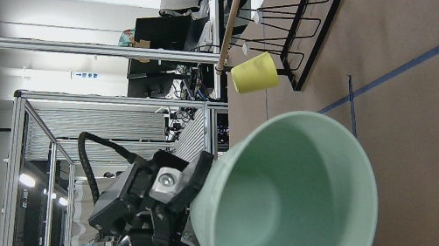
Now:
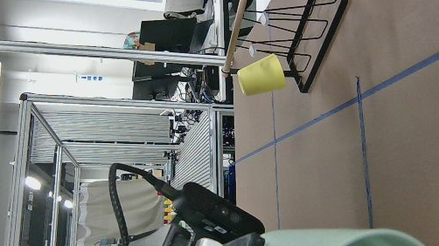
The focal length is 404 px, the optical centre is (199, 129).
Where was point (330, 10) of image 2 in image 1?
[323, 8]
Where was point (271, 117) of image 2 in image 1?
[265, 115]
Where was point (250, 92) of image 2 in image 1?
[243, 90]
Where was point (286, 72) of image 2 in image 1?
[279, 70]
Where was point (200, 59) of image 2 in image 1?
[195, 57]
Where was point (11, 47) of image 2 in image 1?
[4, 44]
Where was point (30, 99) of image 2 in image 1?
[24, 96]
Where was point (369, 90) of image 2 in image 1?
[360, 88]
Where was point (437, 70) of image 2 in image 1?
[427, 69]
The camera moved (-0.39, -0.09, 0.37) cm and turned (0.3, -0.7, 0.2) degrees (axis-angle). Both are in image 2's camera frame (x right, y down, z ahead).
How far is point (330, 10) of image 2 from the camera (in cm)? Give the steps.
Match in image 1: (323, 8)
Lens distortion: small
Without the rotation = (323, 8) rotated by (-0.3, 0.7, -0.2) degrees = (328, 9)
Shift in x = 328 - 330 = -2 px, too small to triangulate
Estimated depth ≈ 79.7 cm
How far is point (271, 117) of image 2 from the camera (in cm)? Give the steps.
Match in image 1: (265, 115)
Lens distortion: small
Without the rotation = (265, 115) rotated by (-0.3, 0.7, -0.2) degrees = (270, 117)
Shift in x = 270 - 271 = -1 px, too small to triangulate
Estimated depth ≈ 111.1 cm
